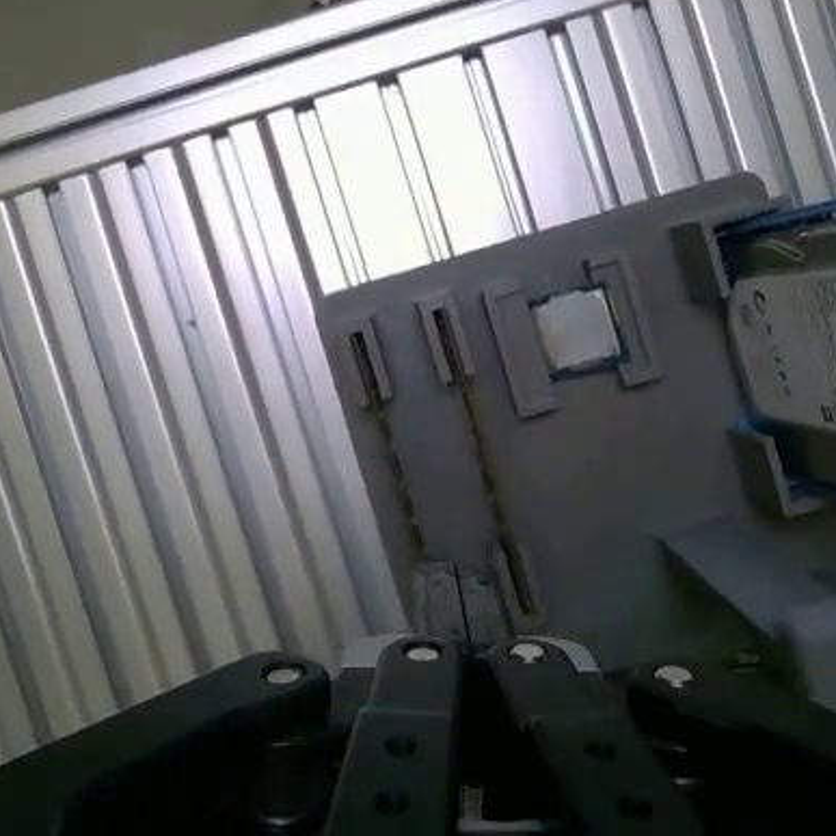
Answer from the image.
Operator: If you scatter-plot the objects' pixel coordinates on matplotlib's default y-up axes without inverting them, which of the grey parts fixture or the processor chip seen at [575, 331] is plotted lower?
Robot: the processor chip
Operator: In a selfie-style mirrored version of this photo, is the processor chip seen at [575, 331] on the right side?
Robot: no
